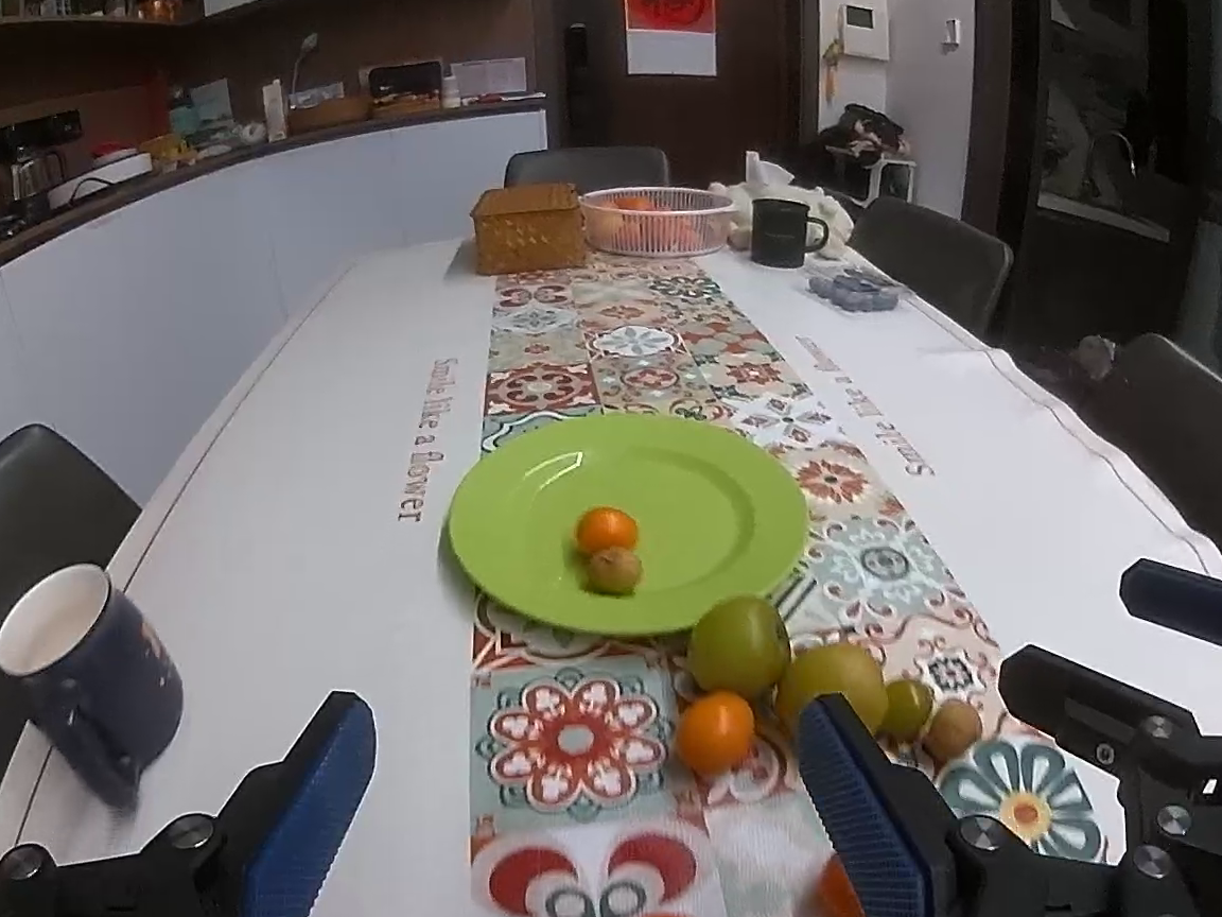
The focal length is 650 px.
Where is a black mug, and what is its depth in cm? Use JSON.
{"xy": [782, 230], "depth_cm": 87.0}
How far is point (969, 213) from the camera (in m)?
1.60
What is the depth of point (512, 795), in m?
0.27
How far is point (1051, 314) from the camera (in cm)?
177.3
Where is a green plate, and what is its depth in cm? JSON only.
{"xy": [700, 472], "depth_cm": 45.3}
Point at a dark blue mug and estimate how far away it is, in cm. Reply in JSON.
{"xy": [90, 674], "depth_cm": 23.6}
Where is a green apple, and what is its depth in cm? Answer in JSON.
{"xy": [739, 644], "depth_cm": 28.3}
